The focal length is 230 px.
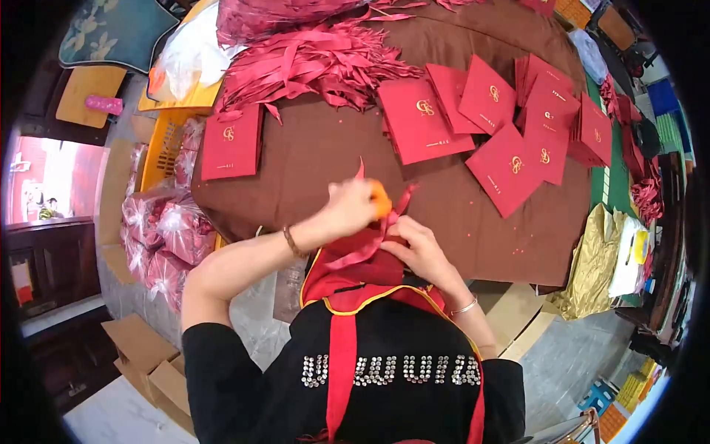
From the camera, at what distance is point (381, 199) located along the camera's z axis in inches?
12.59

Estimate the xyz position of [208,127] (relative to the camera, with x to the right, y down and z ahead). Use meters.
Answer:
(-0.320, -0.213, 0.388)

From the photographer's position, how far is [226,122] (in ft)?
1.25

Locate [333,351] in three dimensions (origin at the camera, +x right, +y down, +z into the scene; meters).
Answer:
(-0.020, 0.117, 0.186)

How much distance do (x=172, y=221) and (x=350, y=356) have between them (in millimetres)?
534

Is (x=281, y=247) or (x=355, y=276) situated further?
(x=355, y=276)

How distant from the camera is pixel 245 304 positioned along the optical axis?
3.333 ft

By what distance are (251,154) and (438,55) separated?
1.451 ft

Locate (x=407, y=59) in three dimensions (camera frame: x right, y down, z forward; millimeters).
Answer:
(108, -342, 368)

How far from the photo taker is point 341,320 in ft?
0.74

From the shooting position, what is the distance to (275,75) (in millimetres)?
335

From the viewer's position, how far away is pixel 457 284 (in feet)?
1.06

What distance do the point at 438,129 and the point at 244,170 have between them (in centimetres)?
35.6

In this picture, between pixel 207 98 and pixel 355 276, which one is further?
pixel 207 98

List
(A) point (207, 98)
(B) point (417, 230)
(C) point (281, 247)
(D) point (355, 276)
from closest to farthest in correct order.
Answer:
1. (C) point (281, 247)
2. (B) point (417, 230)
3. (D) point (355, 276)
4. (A) point (207, 98)

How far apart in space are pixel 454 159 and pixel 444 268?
0.684 ft

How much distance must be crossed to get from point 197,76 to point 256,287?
2.996 feet

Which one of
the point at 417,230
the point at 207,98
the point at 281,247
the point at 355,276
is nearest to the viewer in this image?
the point at 281,247

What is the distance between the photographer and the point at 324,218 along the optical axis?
0.903 feet

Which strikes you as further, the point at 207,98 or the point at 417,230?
the point at 207,98

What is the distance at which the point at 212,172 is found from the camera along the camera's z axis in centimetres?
39.1

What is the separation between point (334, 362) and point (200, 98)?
71.9 centimetres

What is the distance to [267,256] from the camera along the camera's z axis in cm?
25.9
